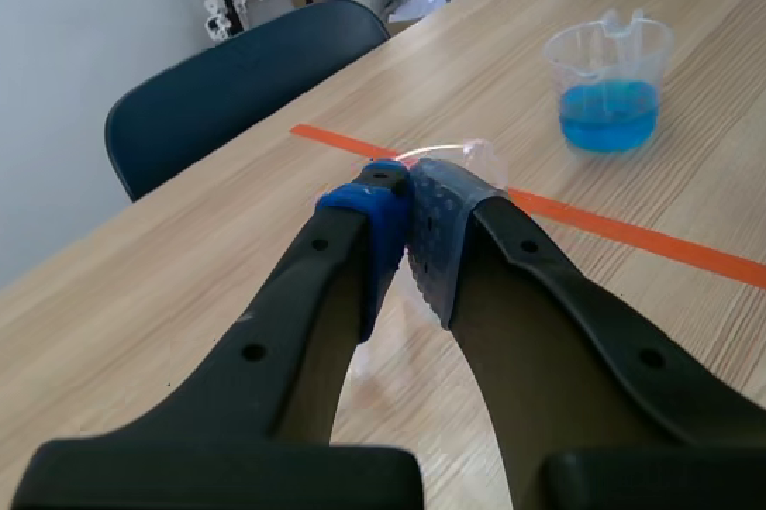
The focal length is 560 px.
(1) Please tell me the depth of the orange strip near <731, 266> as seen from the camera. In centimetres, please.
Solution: 33.9 centimetres
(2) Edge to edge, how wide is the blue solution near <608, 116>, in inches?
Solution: 2.9 inches
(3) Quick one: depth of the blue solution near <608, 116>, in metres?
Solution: 0.434 metres
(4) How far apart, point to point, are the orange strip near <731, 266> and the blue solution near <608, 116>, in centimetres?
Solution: 14.6 centimetres
